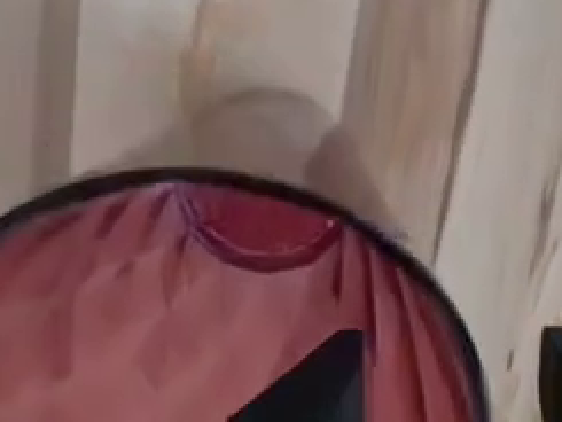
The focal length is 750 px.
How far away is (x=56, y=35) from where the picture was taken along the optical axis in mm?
258

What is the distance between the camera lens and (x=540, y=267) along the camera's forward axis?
0.893 ft

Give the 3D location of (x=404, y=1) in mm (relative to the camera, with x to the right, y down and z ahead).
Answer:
(42, -70, 247)

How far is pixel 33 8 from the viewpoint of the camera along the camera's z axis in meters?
0.256

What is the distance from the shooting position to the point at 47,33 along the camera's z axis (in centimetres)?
25.8

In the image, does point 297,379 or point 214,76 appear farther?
point 214,76

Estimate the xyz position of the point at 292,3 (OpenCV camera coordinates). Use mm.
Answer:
(5, -69, 250)

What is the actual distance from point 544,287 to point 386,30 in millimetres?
114

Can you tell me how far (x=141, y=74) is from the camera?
0.854 feet

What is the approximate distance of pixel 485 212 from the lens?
10.51 inches

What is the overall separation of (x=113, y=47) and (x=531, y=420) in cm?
21.4

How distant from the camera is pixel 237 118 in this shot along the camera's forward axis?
0.862ft

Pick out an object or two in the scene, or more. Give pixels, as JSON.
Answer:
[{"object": "cup", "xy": [184, 379]}]

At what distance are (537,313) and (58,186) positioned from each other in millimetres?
182

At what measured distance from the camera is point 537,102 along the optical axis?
25.4 cm

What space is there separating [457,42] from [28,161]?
0.503ft

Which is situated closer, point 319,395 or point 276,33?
point 319,395
